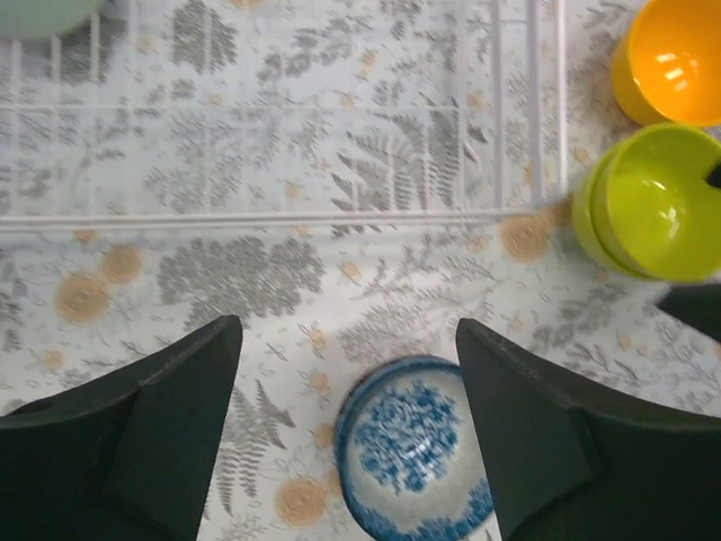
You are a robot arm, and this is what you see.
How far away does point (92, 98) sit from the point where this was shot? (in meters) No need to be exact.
0.35
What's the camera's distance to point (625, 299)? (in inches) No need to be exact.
15
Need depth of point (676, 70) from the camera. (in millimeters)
370
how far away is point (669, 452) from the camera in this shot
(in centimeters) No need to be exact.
5
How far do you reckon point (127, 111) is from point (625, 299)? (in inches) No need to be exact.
18
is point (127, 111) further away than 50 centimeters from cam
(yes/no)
No
